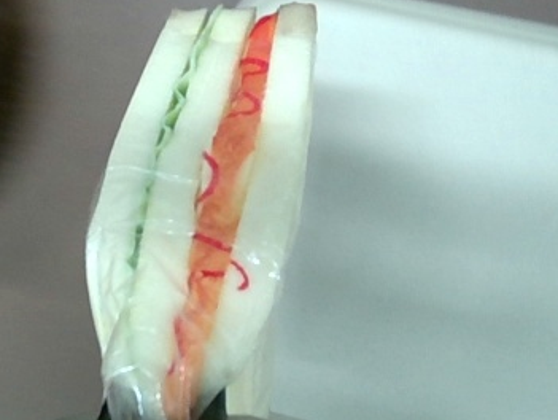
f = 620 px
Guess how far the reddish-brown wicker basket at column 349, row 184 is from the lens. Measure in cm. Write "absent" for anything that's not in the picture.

absent

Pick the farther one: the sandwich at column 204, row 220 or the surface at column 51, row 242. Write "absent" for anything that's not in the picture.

surface at column 51, row 242

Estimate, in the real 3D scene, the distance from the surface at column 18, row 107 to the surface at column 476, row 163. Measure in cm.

25.6

